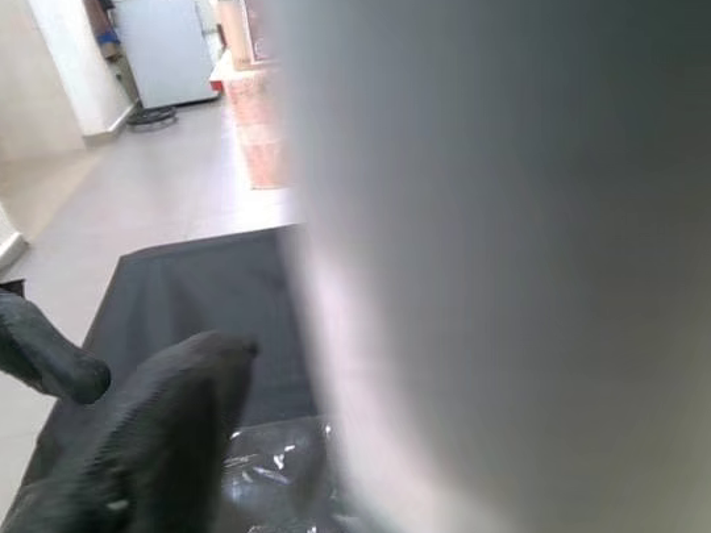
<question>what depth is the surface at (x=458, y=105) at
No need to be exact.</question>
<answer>~3cm</answer>
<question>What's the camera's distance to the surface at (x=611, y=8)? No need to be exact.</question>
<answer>~3cm</answer>
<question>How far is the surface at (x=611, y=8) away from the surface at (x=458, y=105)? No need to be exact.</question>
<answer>~1cm</answer>
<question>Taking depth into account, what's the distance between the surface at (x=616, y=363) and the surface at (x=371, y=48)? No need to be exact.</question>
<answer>~3cm</answer>
